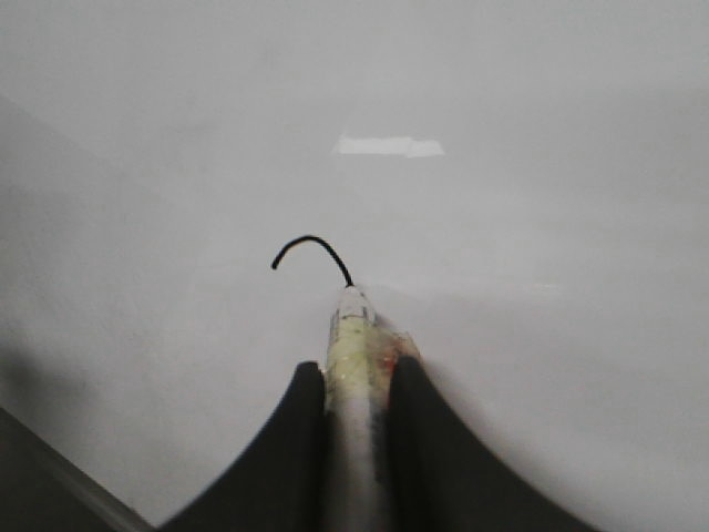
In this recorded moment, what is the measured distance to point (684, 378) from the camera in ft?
0.47

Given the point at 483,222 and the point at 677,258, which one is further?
the point at 483,222

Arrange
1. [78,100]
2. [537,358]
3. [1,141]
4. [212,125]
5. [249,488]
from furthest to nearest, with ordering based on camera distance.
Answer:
[1,141], [78,100], [212,125], [537,358], [249,488]

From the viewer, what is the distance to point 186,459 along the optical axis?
0.963ft

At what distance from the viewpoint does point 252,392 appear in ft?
0.83

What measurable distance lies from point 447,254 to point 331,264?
0.05 meters

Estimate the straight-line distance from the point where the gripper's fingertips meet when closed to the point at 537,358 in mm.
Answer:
74

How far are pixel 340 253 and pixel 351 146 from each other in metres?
0.04

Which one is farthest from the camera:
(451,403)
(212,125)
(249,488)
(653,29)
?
(212,125)

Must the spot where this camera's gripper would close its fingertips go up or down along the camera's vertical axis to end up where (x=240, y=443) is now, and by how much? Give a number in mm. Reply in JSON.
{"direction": "down", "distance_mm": 59}

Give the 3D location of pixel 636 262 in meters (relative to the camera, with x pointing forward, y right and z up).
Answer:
(0.146, 0.074, -0.002)

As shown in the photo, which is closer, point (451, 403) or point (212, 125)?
point (451, 403)

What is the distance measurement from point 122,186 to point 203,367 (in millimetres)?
106

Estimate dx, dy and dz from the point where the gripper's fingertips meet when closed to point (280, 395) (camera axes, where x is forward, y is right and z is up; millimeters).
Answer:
(123, -35, -30)

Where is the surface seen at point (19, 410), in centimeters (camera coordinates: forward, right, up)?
(43.7, -27.1, -12.4)

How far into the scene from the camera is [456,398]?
0.19m

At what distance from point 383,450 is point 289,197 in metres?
0.14

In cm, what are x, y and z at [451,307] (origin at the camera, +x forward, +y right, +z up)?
(18.2, 3.1, -1.8)

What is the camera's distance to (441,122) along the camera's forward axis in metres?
0.17

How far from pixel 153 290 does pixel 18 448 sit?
0.25 m

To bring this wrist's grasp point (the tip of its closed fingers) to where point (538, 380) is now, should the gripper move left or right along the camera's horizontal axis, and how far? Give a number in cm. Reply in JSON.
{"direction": "right", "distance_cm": 5.5}

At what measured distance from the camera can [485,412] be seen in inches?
7.12

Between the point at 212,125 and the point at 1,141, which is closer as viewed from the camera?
the point at 212,125

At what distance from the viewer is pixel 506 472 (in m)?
0.07

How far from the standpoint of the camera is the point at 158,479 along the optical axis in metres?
0.32

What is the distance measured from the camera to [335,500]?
7.9cm

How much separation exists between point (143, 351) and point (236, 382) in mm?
77
